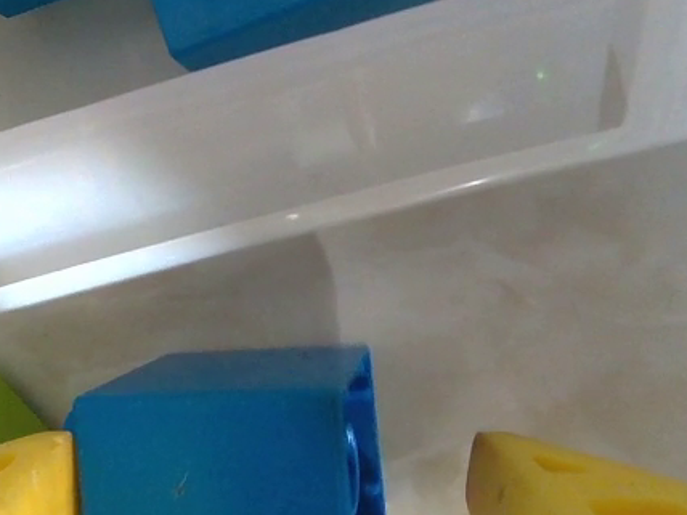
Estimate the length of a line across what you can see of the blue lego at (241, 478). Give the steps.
Real size ≈ 4.2 cm
Edges: (81, 483), (381, 475)
Size in pixels = √((381 − 81)² + (483 − 475)²) = 300 px
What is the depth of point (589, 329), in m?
0.11
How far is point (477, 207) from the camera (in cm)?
11.0
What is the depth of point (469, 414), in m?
0.11
